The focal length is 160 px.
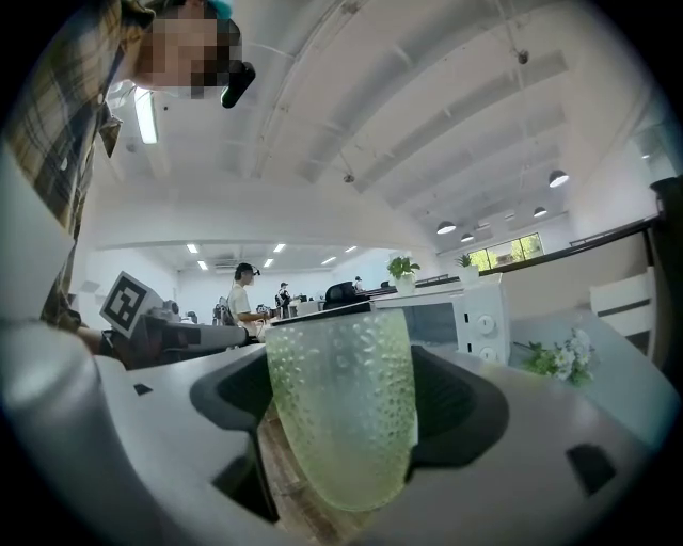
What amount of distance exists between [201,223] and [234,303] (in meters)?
1.71

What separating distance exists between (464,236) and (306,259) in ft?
18.81

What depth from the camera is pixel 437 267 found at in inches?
226.26

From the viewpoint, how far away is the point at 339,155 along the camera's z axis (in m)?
2.69

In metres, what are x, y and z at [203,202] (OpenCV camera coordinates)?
(-2.367, -1.159, 2.127)

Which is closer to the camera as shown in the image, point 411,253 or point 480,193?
point 480,193

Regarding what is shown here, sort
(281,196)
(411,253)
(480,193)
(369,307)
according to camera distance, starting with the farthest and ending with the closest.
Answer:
(411,253)
(480,193)
(281,196)
(369,307)

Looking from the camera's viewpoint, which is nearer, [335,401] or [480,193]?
[335,401]

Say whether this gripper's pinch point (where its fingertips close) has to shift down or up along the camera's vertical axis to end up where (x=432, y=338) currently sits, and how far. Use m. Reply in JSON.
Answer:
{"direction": "down", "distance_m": 0.227}

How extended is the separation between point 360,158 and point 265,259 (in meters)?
4.66

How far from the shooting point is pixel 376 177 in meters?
3.48

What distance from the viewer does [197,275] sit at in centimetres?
474.6

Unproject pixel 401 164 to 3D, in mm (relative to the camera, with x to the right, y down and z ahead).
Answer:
(1374, -2411, 3182)

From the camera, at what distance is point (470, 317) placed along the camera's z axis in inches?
12.44

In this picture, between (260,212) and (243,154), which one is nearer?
(243,154)

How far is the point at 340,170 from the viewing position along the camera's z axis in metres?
2.52

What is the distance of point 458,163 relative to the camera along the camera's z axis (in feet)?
9.68

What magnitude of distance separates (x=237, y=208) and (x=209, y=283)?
4.17 meters

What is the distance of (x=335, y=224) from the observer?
3.65m

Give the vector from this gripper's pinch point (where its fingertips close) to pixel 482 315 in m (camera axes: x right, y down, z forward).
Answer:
(0.315, 0.046, 0.172)

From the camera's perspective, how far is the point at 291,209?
10.090 ft

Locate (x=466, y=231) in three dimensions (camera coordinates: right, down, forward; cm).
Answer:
(445.2, -134.9, 481.0)

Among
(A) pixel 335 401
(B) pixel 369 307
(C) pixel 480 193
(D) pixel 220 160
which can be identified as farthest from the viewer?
(C) pixel 480 193

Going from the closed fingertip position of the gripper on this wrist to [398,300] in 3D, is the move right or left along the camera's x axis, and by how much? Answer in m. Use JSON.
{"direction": "right", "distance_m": 0.191}

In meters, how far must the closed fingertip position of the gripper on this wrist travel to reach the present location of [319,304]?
1.87

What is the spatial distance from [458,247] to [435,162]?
351.3 cm

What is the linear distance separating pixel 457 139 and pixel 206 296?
8398mm
